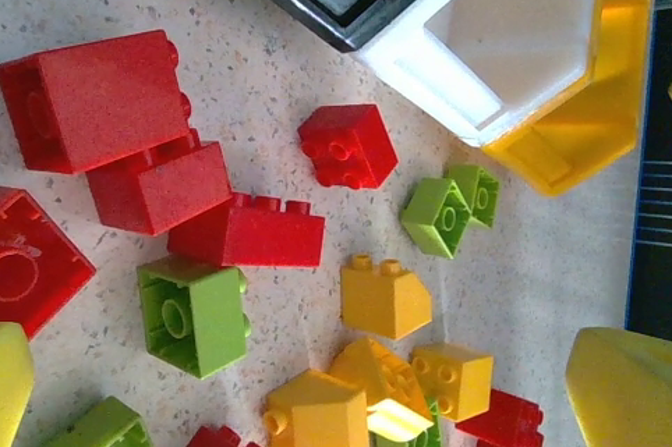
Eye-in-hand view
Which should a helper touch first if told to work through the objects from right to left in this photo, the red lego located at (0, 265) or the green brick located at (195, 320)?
The green brick

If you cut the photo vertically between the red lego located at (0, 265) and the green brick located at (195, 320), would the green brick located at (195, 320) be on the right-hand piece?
Yes

